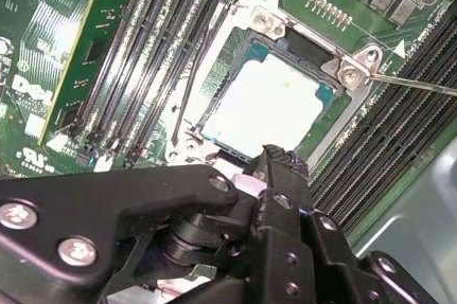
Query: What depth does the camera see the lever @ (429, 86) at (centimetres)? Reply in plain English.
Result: Relative to the camera, the lever @ (429, 86) sits at a depth of 19.6 cm.
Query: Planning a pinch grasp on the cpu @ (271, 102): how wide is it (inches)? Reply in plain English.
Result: The cpu @ (271, 102) is approximately 1.7 in in width.
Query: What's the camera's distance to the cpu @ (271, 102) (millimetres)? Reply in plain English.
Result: The cpu @ (271, 102) sits 196 mm from the camera.
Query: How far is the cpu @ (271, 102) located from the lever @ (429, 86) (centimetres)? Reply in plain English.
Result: The 3D distance between the cpu @ (271, 102) and the lever @ (429, 86) comes to 7.4 cm.
